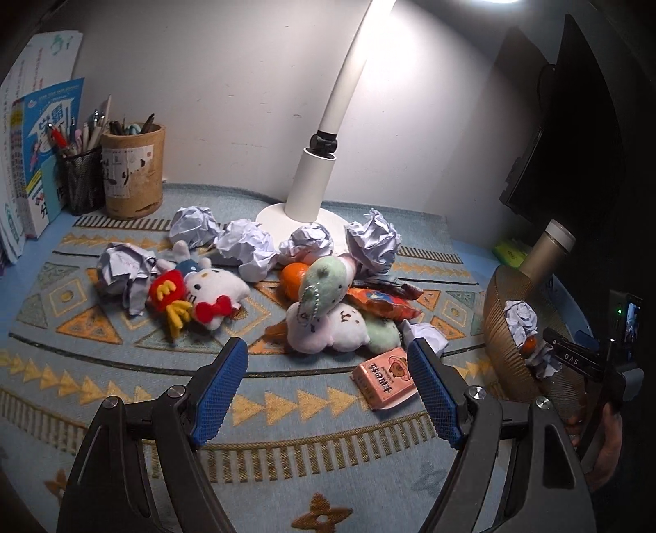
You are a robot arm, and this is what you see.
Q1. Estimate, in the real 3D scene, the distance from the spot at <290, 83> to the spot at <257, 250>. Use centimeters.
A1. Around 25.3 centimeters.

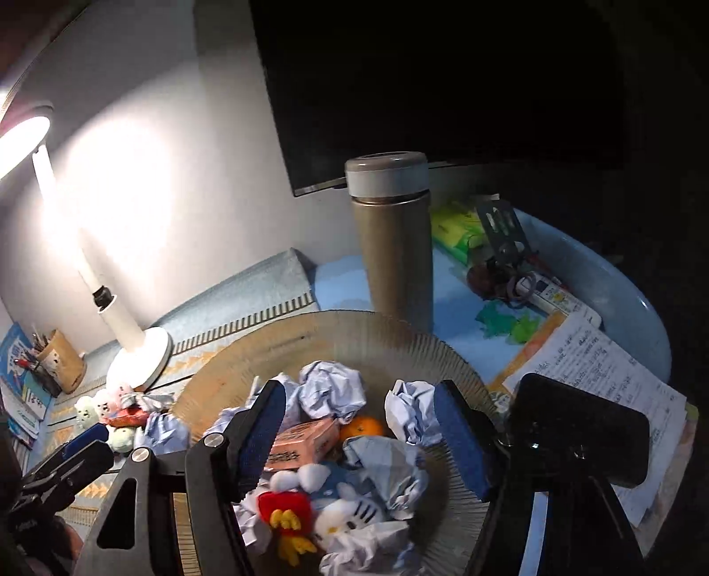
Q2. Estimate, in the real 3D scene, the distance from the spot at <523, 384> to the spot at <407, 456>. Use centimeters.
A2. Around 13.0 centimeters.

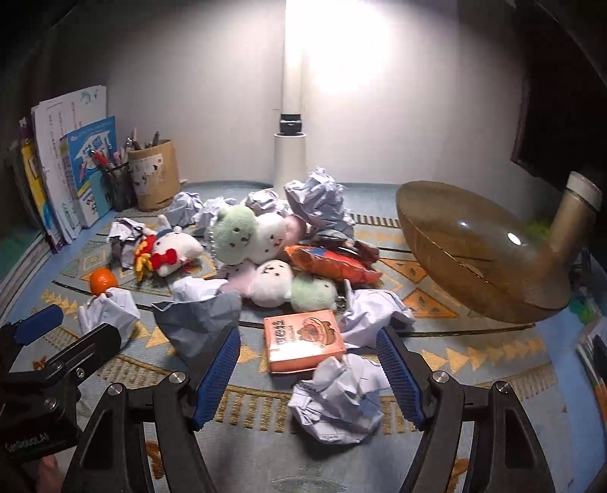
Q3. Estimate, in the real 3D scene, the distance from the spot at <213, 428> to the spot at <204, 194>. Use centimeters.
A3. Around 39.8 centimeters.

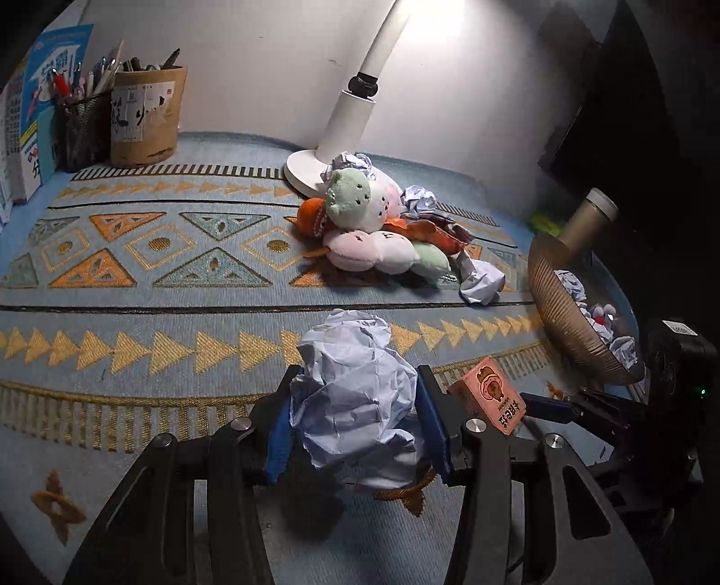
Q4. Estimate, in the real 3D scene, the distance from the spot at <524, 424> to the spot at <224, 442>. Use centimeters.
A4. Around 22.5 centimeters.

